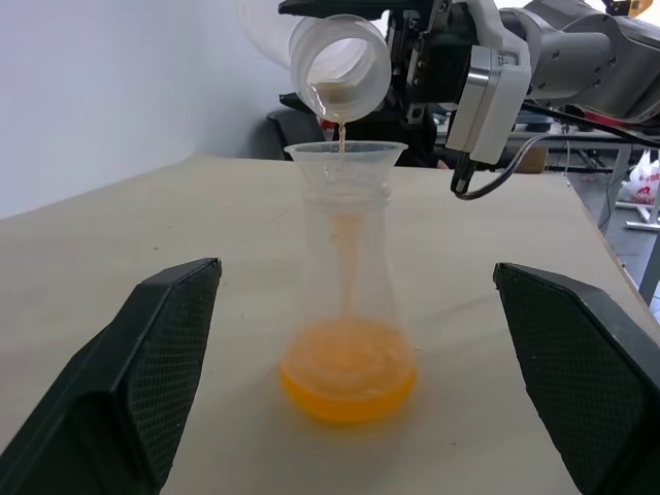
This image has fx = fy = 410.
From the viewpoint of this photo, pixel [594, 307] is 2.7 inches away.
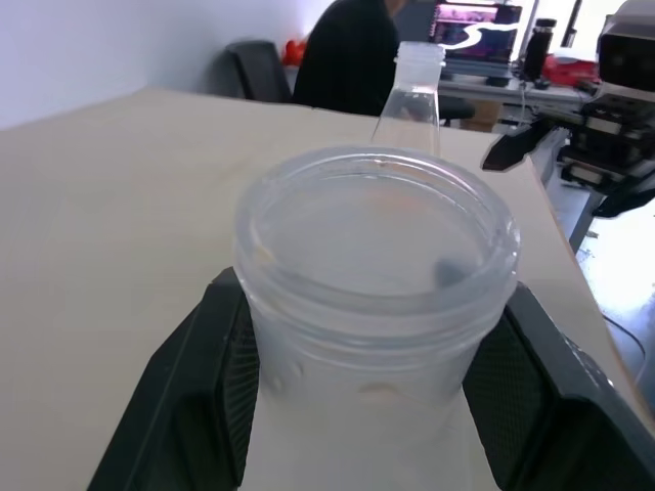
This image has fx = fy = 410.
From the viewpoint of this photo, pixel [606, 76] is 10.2 inches away.
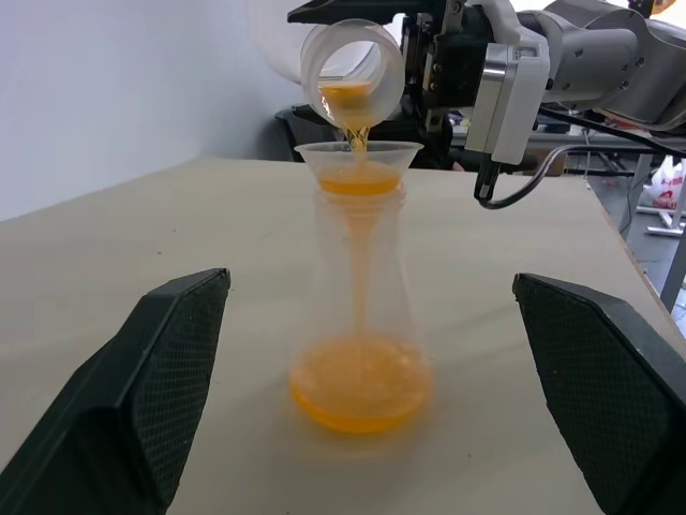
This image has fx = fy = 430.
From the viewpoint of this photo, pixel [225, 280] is 4.0 inches away.
